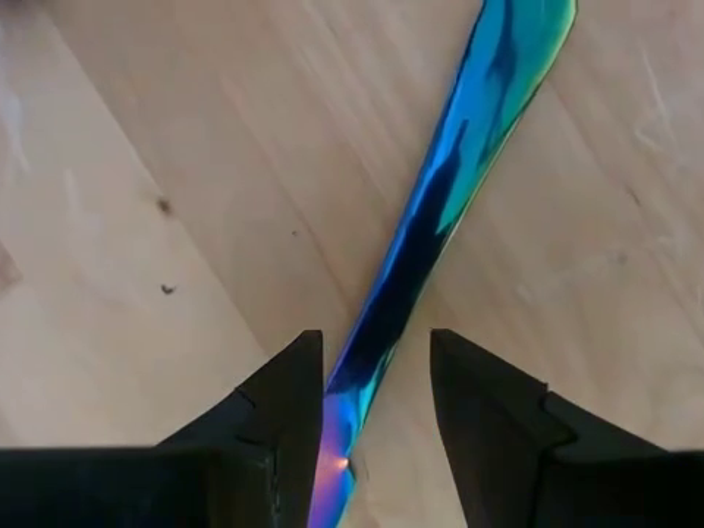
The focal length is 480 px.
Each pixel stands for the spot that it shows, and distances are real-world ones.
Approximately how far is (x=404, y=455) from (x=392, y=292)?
4.5 centimetres

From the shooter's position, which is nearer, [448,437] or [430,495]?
[448,437]

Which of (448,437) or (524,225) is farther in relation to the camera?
(524,225)

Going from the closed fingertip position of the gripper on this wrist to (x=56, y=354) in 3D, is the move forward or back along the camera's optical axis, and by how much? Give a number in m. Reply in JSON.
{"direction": "forward", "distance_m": 0.025}

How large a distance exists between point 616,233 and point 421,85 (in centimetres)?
5.9

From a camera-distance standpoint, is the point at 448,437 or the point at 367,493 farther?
the point at 367,493

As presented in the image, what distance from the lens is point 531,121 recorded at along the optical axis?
0.115 meters

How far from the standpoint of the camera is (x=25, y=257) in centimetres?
13.2

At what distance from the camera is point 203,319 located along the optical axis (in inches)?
5.06

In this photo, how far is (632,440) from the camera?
6.1 centimetres

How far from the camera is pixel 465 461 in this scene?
0.088 metres

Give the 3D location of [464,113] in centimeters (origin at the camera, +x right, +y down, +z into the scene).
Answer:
(2.7, -3.6, 11.5)

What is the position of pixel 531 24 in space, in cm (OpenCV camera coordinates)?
(4.2, -5.6, 11.1)

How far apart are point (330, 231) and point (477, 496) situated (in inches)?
2.71

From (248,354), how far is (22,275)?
6.9 cm

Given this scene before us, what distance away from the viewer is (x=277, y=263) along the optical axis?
125 millimetres

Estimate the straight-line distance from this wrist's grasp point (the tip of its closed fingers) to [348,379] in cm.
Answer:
2.1

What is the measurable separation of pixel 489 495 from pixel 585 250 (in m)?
0.066

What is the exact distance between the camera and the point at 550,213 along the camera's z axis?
0.383 feet

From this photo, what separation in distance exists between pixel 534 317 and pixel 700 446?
0.173 ft

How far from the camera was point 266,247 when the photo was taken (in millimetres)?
124

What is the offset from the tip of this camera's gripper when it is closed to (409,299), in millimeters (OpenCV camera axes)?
(7, -11, 11)

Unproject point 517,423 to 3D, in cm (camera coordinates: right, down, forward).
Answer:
(2.4, 2.3, 6.8)

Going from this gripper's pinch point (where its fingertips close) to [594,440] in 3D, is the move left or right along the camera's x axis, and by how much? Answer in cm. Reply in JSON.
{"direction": "right", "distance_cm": 2.2}

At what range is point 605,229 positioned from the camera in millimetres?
116
